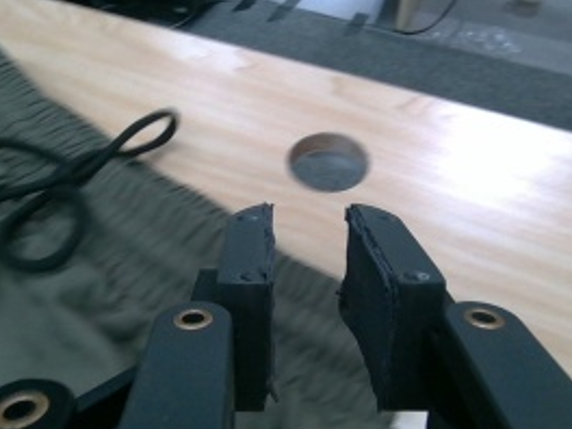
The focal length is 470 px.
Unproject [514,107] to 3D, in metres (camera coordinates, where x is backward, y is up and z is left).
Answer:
(-1.259, 0.284, -0.603)

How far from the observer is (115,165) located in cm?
28.6

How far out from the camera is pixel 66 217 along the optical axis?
10.47 inches

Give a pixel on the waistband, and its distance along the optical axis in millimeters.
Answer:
(126, 189), 276 millimeters

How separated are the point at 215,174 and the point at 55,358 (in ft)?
0.437

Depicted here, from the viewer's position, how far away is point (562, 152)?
0.949 feet

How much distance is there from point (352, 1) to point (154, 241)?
1.548 meters

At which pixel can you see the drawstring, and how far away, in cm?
(42, 189), 27.3 cm

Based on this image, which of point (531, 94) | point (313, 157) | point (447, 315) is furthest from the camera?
point (531, 94)

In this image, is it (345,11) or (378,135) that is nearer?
(378,135)

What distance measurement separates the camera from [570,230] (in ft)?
0.839

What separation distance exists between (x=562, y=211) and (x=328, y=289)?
14.2cm

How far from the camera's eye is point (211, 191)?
10.97 inches

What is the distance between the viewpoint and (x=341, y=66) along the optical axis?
138.1 centimetres

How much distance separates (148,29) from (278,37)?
1162mm

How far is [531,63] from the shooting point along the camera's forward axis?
137.2 cm

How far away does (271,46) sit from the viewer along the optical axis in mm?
1447

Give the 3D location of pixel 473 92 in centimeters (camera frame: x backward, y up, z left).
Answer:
(-129.9, 33.4, -51.0)

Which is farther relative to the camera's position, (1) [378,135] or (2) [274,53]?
(2) [274,53]
